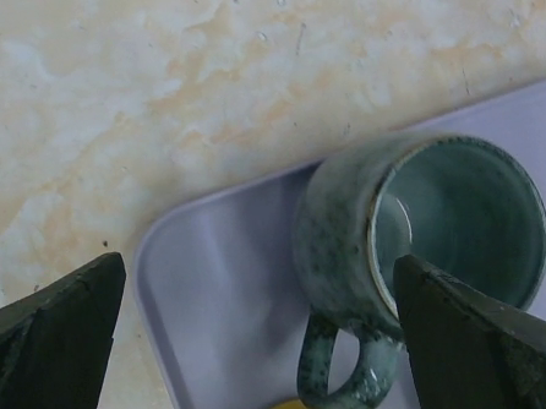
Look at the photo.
### Find the distance between the spot at column 367, row 21 and the camera. Answer in cm.
27.5

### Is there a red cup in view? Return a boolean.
false

### distance from camera to the grey-green cup at column 422, row 230 (cm)? If something is missing from the image, reply "n/a".
25.3

### Tell me how far into the scene the spot at column 389, row 354 sits, measured from the camera. Answer in cm.
18.0

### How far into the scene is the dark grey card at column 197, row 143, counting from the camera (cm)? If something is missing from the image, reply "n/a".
n/a

